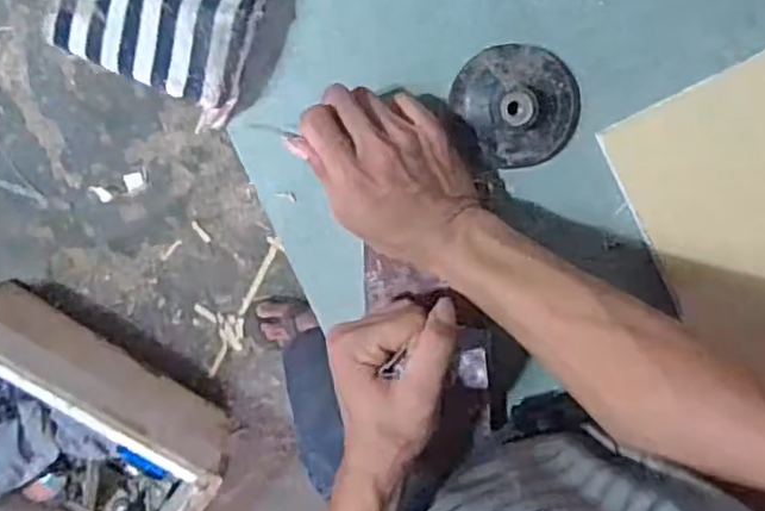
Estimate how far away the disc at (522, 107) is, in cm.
48.4
